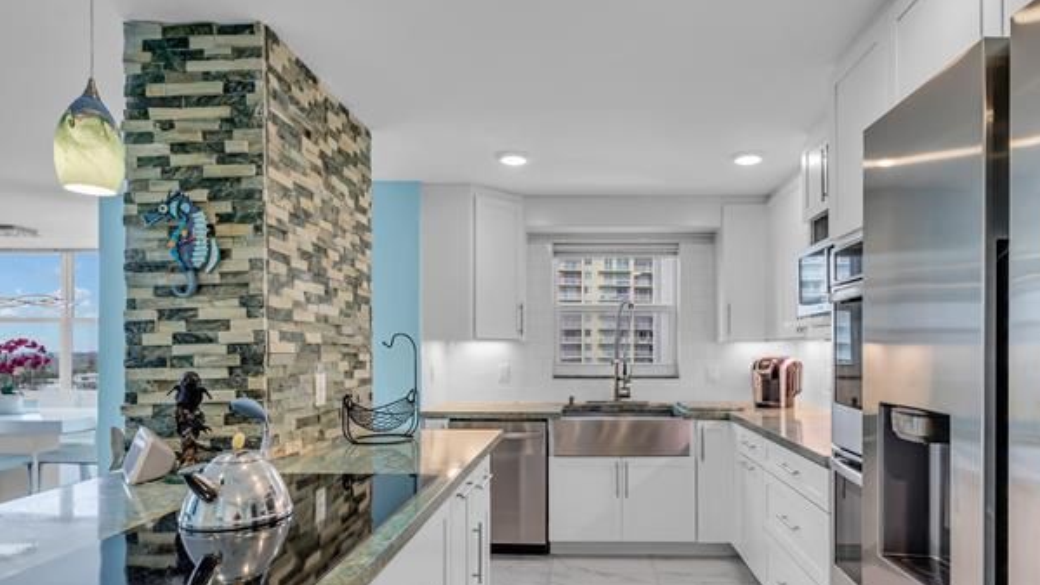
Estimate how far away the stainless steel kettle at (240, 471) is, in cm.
123.1
